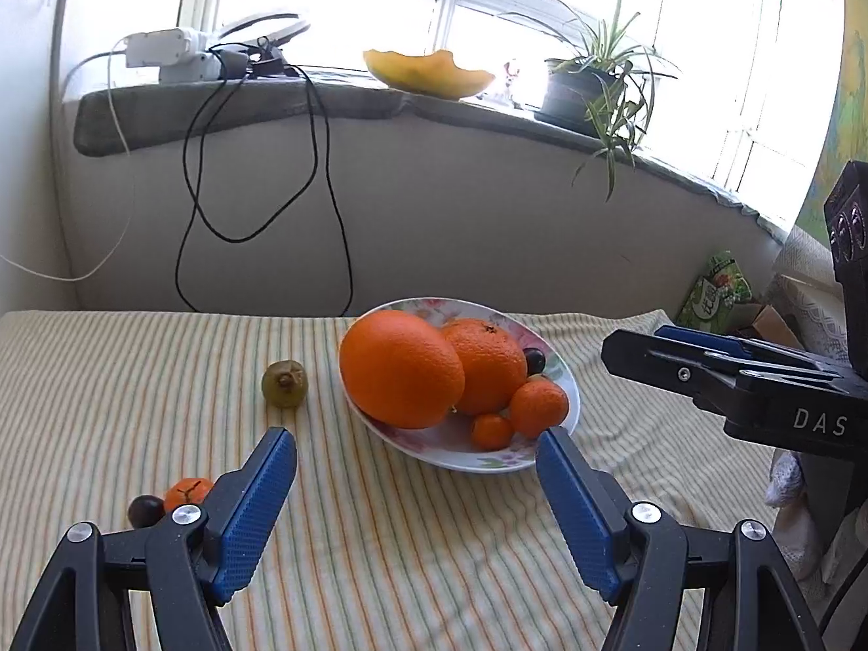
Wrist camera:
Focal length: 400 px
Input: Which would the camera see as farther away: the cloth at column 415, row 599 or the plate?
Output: Looks like the plate.
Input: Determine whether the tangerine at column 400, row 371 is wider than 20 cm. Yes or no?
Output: no
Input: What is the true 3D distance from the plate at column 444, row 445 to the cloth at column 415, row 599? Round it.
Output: About 10 cm apart.
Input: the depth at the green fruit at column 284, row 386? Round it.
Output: I'd say 25 cm.
